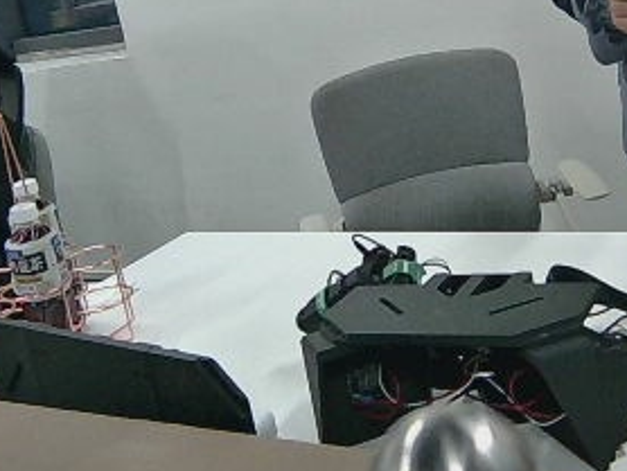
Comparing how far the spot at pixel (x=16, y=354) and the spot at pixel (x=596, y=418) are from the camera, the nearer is the spot at pixel (x=596, y=418).
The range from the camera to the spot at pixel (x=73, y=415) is 0.950 metres.
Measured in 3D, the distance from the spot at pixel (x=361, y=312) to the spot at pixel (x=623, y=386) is 0.241 metres.
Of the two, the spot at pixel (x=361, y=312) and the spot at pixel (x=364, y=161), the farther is the spot at pixel (x=364, y=161).
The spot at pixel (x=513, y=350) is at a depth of 0.883 metres.
